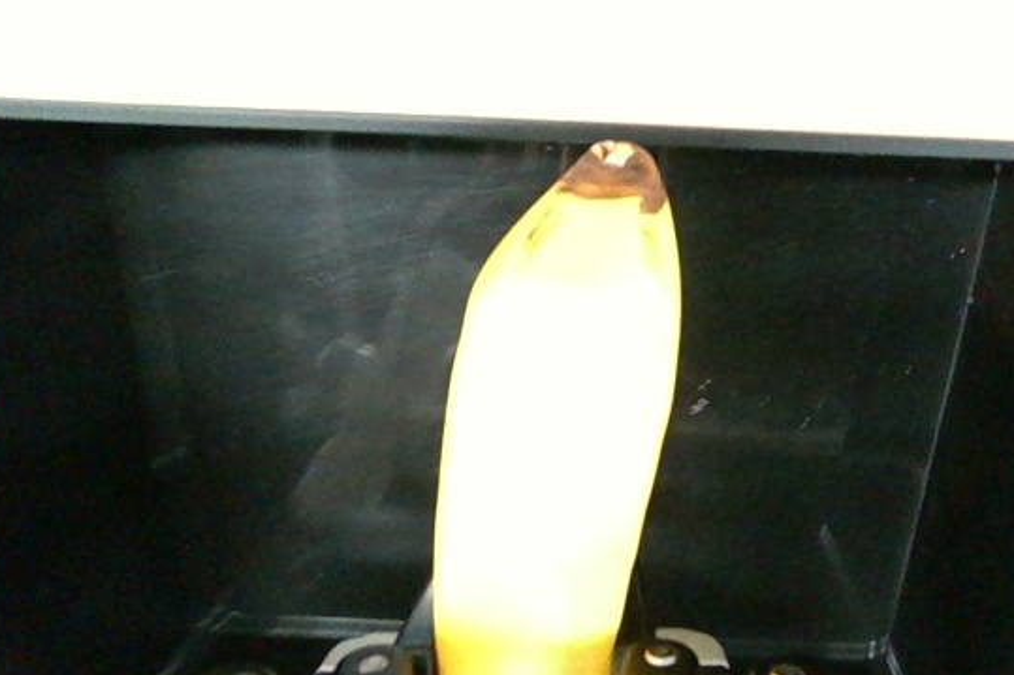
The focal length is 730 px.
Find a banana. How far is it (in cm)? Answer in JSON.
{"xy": [550, 487], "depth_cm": 10.6}
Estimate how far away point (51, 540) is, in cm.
22.5
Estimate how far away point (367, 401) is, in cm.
28.3
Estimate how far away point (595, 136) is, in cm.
15.3
